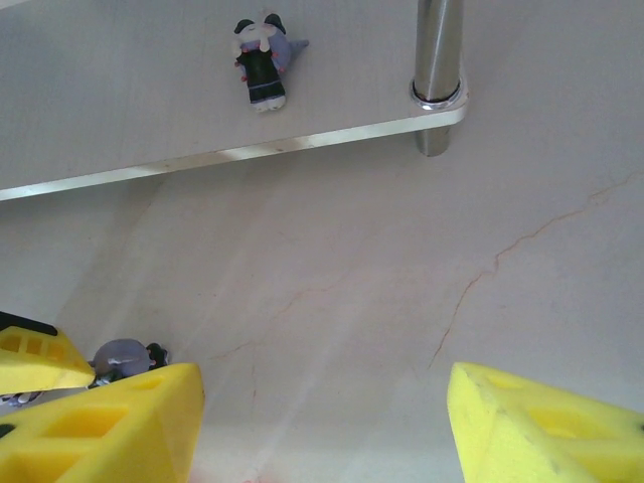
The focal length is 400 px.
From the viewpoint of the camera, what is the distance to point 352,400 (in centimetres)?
26.2

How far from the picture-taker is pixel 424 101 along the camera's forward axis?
0.775ft

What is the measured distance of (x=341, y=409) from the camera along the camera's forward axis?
0.860 ft

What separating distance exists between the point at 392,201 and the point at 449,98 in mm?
86

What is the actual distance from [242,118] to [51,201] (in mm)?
240

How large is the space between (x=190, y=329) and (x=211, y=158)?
132mm

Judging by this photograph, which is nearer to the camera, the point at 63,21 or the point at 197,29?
the point at 197,29

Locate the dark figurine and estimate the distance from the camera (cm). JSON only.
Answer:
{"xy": [262, 62], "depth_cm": 24.3}

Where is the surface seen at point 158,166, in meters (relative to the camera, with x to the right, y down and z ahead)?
(-0.115, -0.054, 0.281)

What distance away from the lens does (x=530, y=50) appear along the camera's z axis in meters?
0.30

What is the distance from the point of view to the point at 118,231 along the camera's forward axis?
1.146 feet

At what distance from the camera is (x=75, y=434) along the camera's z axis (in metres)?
0.07

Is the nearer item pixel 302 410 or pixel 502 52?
pixel 302 410

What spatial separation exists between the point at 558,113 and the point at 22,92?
431mm

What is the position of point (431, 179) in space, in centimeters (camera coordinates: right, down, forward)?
(8.2, -4.6, 29.2)

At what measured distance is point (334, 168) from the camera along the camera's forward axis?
315 millimetres

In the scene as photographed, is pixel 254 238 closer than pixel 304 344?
No

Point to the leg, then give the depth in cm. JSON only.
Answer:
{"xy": [439, 70], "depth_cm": 21.4}

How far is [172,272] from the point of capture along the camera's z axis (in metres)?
0.32
